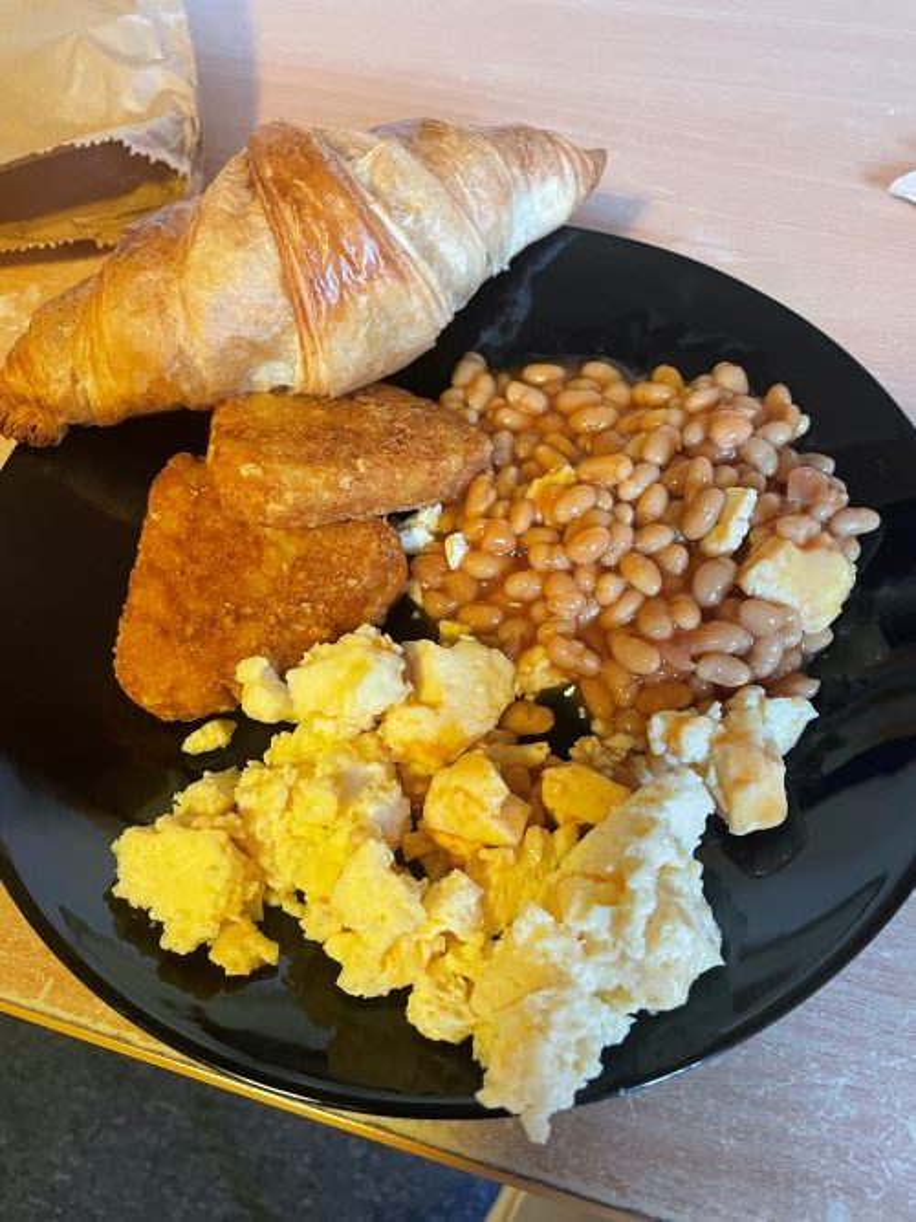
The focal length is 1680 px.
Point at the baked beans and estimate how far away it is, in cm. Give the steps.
Location: (631, 532)
Edges: (447, 506), (854, 557)
Span in pixels = sqrt((854 - 447)**2 + (557 - 506)**2) = 410 px
Physical span ~ 11.4 cm
Distance from the camera = focal length * physical span / span in pixels = 1680 * 11.4 / 410 = 46.7 cm
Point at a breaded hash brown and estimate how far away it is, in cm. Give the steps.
Location: (237, 594)
Edges: (119, 631), (398, 543)
Span in pixels = sqrt((398 - 119)**2 + (631 - 543)**2) = 293 px
Physical span ~ 7.8 cm
Distance from the camera = focal length * physical span / span in pixels = 1680 * 7.8 / 293 = 44.7 cm
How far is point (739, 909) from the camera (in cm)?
40.0
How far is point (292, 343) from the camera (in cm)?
47.0
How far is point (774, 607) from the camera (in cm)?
44.6
